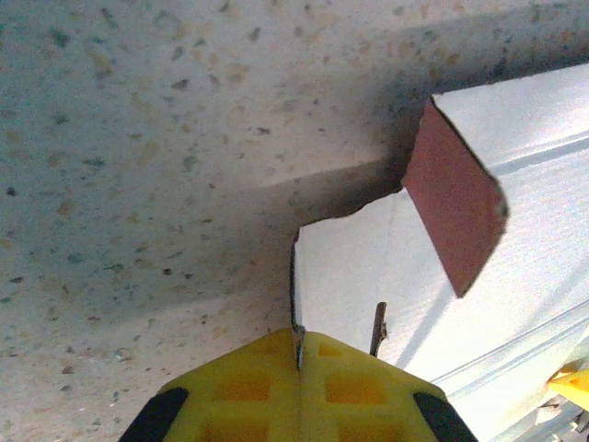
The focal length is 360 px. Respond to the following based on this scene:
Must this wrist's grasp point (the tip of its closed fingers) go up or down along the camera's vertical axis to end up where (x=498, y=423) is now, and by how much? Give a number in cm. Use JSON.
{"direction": "down", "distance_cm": 13.9}

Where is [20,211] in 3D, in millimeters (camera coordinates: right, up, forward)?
(-52, 2, 67)

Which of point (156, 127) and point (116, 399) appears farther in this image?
point (116, 399)

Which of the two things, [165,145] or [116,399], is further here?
[116,399]

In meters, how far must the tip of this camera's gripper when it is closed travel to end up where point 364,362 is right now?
0.025

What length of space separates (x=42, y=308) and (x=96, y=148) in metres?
0.040

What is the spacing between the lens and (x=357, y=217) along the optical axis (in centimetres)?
10.6

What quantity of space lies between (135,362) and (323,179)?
7.1 cm

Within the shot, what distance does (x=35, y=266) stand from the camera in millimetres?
73

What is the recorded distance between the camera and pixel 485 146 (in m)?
0.114

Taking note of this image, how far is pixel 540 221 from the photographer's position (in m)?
0.155

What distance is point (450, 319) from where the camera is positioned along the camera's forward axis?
0.170 meters

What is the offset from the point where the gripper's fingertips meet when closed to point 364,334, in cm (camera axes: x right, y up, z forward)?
(2.8, -1.3, 5.4)

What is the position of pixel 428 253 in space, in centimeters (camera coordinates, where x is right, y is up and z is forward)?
(4.9, -1.2, 13.1)

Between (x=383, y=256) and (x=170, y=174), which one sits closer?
(x=170, y=174)

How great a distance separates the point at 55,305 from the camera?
0.079m

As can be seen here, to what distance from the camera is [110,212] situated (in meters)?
0.074

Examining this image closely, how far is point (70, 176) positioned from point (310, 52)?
0.175 ft

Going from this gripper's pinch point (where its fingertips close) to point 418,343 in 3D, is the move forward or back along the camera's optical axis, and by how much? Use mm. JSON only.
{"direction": "forward", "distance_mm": 77}

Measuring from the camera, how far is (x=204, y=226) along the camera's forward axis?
3.34 inches

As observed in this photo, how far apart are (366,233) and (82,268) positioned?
0.077 metres

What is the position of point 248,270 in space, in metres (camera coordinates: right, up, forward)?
(-0.013, -0.013, 0.097)

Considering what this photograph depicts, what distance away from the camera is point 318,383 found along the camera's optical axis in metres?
0.066

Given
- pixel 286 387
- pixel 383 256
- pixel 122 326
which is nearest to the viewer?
pixel 286 387

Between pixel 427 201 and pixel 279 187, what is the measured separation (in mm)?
40

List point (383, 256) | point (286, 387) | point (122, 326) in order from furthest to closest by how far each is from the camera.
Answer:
1. point (383, 256)
2. point (122, 326)
3. point (286, 387)
